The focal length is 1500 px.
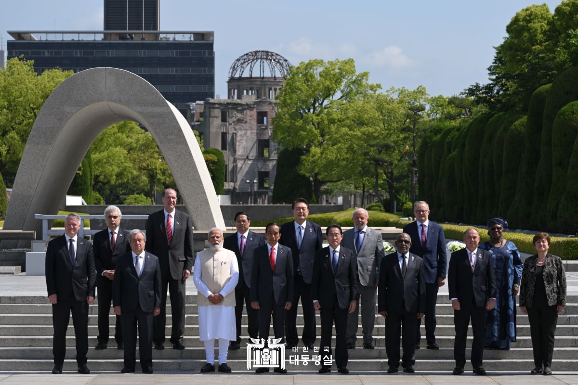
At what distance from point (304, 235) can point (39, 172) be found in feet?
45.0

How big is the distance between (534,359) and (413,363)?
4.66 feet

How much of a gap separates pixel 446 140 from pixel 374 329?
5338 cm

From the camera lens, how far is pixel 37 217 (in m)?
30.2

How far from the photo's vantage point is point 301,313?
67.2 ft

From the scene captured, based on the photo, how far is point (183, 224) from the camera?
61.7ft

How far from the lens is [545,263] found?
17500 millimetres

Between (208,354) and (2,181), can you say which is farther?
(2,181)

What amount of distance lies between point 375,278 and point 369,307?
1.23ft

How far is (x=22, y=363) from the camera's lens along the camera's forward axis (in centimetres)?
1784

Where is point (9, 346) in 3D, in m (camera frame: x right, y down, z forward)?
(-3.53, 1.95, 19.00)

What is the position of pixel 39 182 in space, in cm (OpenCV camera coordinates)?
(-515, -21, 3106)

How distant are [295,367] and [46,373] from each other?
2.91 metres

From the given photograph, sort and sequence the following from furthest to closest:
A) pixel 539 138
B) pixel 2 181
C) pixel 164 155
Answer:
pixel 2 181
pixel 539 138
pixel 164 155

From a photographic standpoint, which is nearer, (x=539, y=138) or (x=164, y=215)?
(x=164, y=215)

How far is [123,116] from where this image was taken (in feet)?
109

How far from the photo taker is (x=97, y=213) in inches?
2650

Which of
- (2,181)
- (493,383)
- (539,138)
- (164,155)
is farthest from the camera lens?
(2,181)

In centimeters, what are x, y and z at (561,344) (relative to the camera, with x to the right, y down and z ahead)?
(346, 193, 1905)

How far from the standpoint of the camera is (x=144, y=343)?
17.2 meters

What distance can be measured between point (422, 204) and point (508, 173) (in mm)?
33826

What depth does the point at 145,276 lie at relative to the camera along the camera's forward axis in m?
17.1

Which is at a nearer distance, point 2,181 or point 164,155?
point 164,155
